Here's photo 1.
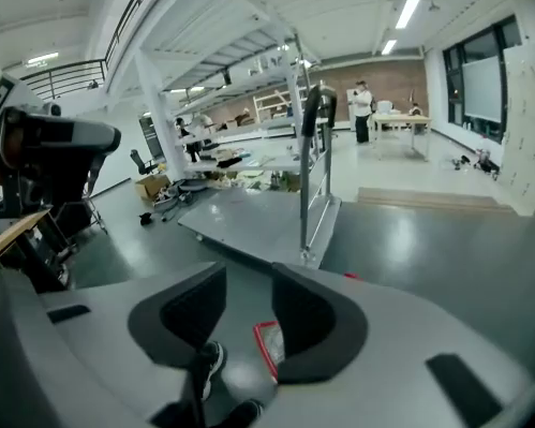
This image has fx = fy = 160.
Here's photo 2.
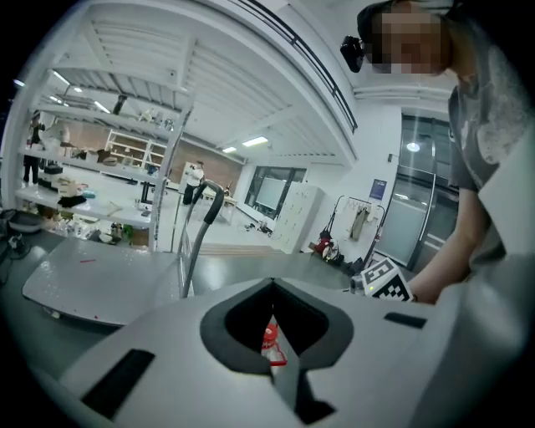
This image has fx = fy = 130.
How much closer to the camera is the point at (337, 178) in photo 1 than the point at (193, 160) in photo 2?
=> 2.31m
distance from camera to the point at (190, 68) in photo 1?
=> 1.24m
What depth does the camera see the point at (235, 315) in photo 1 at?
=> 0.76m
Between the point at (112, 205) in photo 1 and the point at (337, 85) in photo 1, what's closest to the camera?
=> the point at (112, 205) in photo 1
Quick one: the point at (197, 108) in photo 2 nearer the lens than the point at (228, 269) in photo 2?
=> no
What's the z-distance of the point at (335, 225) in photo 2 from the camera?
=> 2.73m
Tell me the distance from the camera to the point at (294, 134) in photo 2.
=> 2.85m
